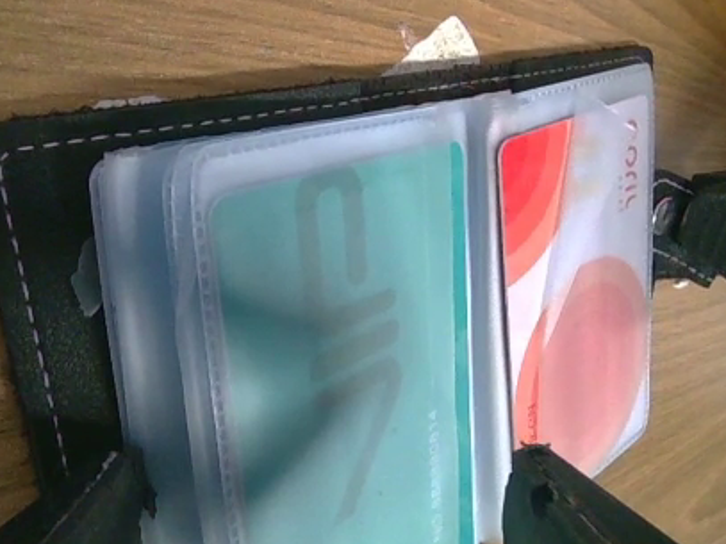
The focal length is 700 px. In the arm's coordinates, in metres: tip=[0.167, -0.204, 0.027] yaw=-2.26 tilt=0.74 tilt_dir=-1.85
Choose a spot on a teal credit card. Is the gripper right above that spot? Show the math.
Teal credit card: pixel (339, 263)
Where the gripper would land: (292, 476)
Error right in the picture ≈ 0.009 m
Error up in the picture ≈ 0.030 m
Picture right, in the arm's axes = (cos(yaw), sin(yaw)) = (cos(-2.26), sin(-2.26)) = (-0.636, -0.772)
Picture up, in the arm's axes = (-sin(yaw), cos(yaw)) = (0.772, -0.636)
Move = error right * picture right + error up * picture up = 0.009 * (-0.636, -0.772) + 0.030 * (0.772, -0.636) = (0.017, -0.026) m
New position = tip + move = (0.167, -0.204) + (0.017, -0.026) = (0.184, -0.230) m
Length of the move = sqrt(0.017^2 + (-0.026)^2) = 0.031 m
Lined up (within 0.02 m)? 0.031 >= 0.02, so no
